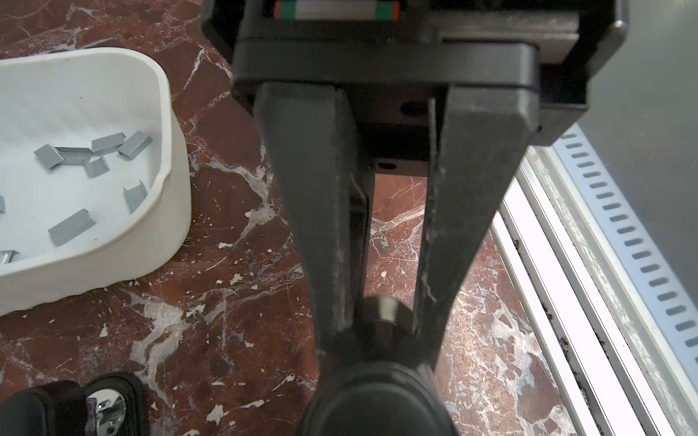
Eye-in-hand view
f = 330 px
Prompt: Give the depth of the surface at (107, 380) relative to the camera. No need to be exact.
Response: approx. 0.22 m

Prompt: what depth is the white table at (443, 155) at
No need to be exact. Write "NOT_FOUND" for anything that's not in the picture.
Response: NOT_FOUND

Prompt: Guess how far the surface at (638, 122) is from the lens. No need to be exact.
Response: approx. 0.32 m

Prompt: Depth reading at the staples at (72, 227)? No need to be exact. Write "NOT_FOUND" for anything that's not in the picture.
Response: approx. 0.26 m

